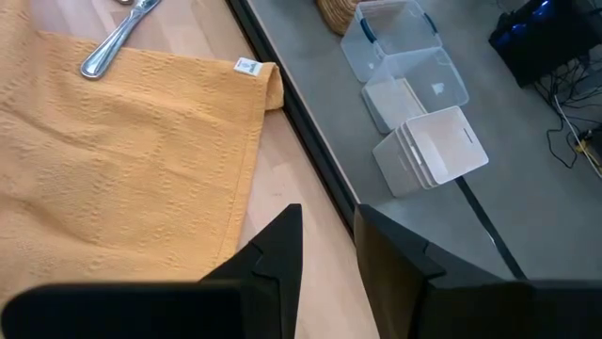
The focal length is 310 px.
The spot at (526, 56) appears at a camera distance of 2.2 m.
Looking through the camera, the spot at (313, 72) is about 1.6 m away.
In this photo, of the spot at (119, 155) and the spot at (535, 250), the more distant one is the spot at (535, 250).
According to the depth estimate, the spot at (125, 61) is 0.3 m from the camera.
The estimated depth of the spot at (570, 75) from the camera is 2.3 m.
